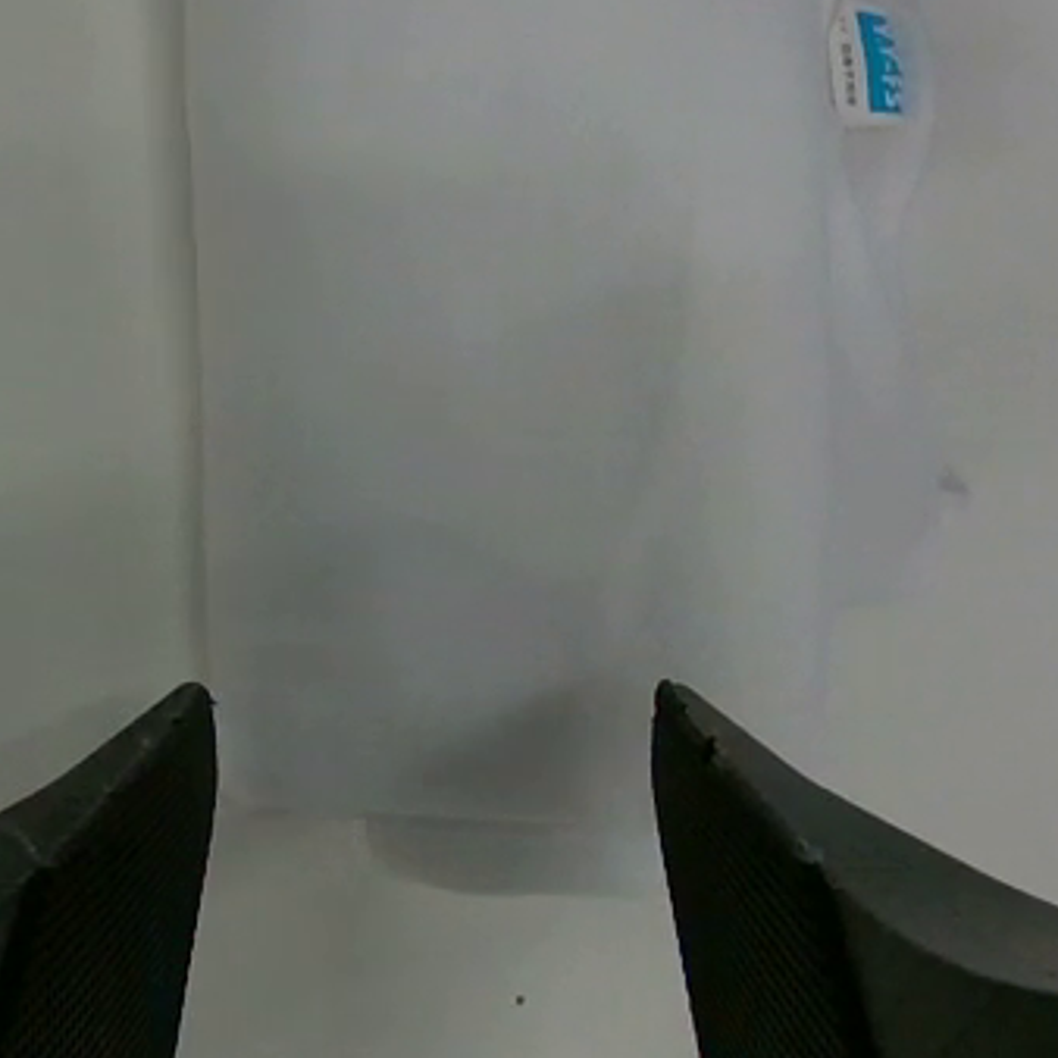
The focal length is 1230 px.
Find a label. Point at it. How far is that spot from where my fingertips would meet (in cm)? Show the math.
Where the fingertips would meet: at (426, 712), depth: about 14.9 cm
Label: at (868, 82), depth: about 23.6 cm
Forward = object depth - fingertip depth = 23.6 - 14.9 = 8.7 cm
Right of the fingertips: about 8.5 cm
Down from the fingertips: about -11.0 cm
Distance = sqrt(forward^2 + right^2 + down^2) = sqrt(8.7^2 + 8.5^2 + (-11.0)^2) = 16.4 cm
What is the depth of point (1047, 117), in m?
0.29
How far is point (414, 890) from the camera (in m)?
0.21
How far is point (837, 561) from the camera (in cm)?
26.6
